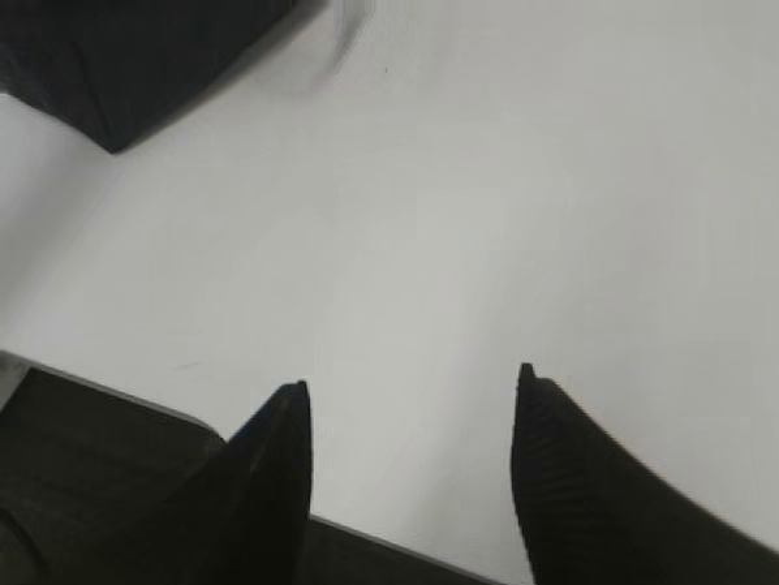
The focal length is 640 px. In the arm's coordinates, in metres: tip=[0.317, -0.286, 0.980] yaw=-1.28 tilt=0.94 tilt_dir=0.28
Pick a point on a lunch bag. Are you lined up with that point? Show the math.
Lunch bag: at (124, 59)
Spot straight below the gripper: (398, 560)
Error right in the image ≈ -0.162 m
Error up in the image ≈ 0.269 m
Image right, in the arm's axes = (cos(yaw), sin(yaw)) = (cos(-1.28), sin(-1.28)) = (0.287, -0.958)
Image up, in the arm's axes = (-sin(yaw), cos(yaw)) = (0.958, 0.287)
Move = error right * image right + error up * image up = -0.162 * (0.287, -0.958) + 0.269 * (0.958, 0.287) = (0.211, 0.232) m
New position = tip + move = (0.317, -0.286) + (0.211, 0.232) = (0.528, -0.054) m
Distance to move = sqrt(0.211^2 + 0.232^2) = 0.314 m
Lined up (within 0.02 m)? 0.314 >= 0.02, so no
